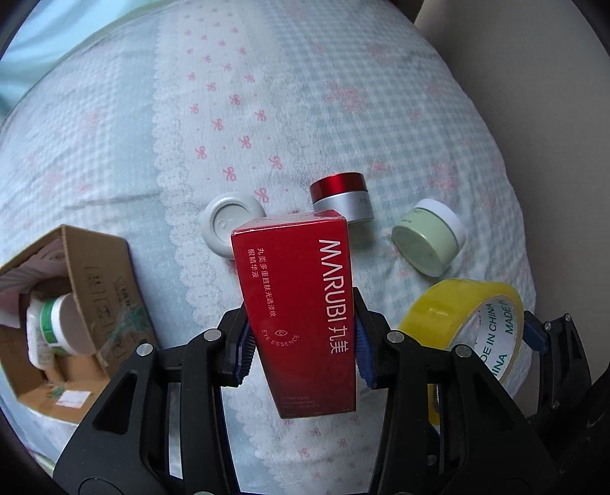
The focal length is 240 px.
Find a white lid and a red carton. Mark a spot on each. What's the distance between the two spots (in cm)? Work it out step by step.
White lid: pixel (227, 212), depth ≈ 17.8 cm
Red carton: pixel (291, 260), depth ≈ 8.2 cm
Difference in the image plane ≈ 6.2 cm
Depth difference = 17.8 - 8.2 = 9.6 cm
Total distance = √(difference in the image plane² + depth difference²) = √(6.2² + 9.6²) = 11.4 cm
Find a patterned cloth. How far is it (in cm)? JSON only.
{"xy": [195, 100], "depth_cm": 22.3}
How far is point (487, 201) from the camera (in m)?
0.261
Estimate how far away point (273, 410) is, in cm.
19.7
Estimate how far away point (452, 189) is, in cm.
25.4
